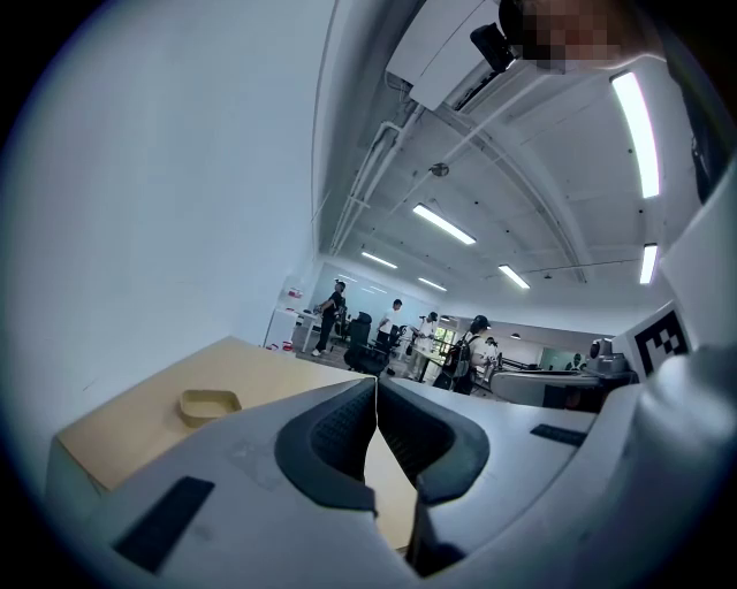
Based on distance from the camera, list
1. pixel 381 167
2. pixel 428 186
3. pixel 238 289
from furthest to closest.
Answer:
pixel 428 186, pixel 381 167, pixel 238 289

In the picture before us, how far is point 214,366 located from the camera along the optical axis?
1.705ft

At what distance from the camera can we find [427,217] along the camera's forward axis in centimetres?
231.2

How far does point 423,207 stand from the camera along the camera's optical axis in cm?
213.2

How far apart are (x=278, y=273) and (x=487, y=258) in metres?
4.552

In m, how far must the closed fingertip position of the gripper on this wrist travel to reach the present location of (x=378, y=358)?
2.745

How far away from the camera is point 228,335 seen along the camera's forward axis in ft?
2.782

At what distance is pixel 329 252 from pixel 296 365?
419.0 cm

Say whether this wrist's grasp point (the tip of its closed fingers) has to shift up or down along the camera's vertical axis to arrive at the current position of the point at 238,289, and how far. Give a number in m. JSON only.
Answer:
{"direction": "up", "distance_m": 0.077}

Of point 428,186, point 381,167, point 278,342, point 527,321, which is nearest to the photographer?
point 381,167

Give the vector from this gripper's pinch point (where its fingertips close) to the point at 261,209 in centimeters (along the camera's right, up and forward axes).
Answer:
(-55.1, 47.6, 63.4)

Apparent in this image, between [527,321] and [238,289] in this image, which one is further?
[527,321]

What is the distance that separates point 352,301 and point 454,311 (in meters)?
3.124

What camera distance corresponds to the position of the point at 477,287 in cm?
494.6

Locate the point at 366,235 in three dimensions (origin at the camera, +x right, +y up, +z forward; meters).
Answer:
(-0.090, 1.681, 4.837)

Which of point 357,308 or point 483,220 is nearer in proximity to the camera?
point 483,220

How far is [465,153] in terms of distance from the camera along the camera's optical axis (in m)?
1.685

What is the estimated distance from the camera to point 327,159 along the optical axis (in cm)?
144.2

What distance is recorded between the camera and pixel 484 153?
145.5 centimetres

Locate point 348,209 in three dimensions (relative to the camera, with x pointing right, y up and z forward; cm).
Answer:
(-35.1, 136.7, 265.7)

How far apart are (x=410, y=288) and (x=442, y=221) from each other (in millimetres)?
2880

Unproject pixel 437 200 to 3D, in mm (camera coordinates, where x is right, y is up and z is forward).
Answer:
(1225, 1702, 2839)

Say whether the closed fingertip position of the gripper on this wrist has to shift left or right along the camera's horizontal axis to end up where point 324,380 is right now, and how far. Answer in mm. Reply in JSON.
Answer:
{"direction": "left", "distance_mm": 247}

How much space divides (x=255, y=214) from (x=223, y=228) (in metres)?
0.235

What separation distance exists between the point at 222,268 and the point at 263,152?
0.501 meters

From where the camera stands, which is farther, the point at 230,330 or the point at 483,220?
the point at 483,220

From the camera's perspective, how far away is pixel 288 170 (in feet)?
2.654
